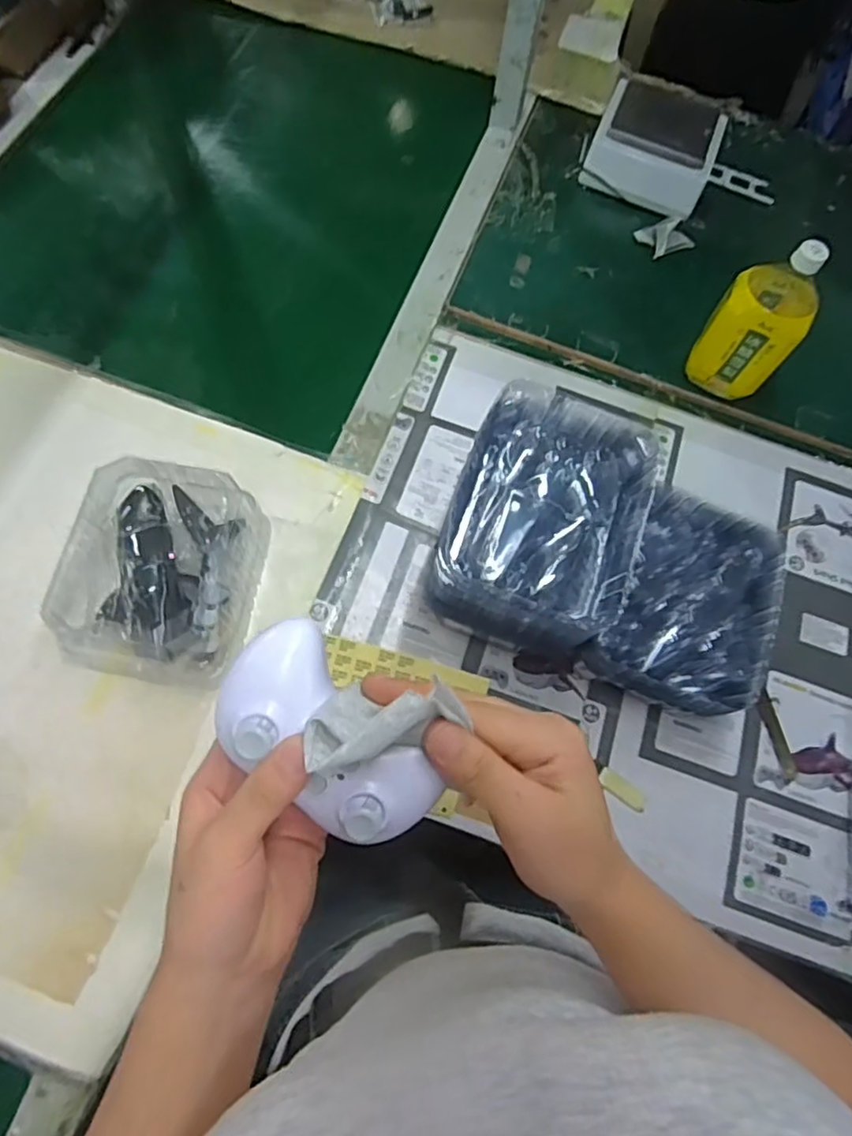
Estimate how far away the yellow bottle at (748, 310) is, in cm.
74.8
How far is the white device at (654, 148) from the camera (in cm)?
90.7
